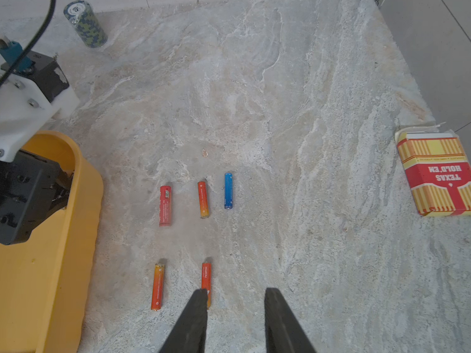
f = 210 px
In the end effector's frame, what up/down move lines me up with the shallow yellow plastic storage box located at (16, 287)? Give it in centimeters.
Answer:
down 12.1cm
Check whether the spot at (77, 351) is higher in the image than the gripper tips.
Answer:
no
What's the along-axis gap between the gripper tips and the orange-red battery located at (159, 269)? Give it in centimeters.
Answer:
10.5cm
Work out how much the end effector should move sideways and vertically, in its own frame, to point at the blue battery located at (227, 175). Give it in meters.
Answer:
left 0.013m, then down 0.032m
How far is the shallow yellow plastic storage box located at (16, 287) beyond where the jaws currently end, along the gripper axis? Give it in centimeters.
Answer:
9.5cm
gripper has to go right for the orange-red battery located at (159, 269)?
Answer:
no
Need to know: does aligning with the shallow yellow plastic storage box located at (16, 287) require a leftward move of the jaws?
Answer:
yes
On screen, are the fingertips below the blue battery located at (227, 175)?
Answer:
yes
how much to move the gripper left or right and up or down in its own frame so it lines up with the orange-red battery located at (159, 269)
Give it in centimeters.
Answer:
left 8.7cm, then down 10.3cm
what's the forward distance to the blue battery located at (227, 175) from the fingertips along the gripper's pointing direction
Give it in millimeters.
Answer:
184mm
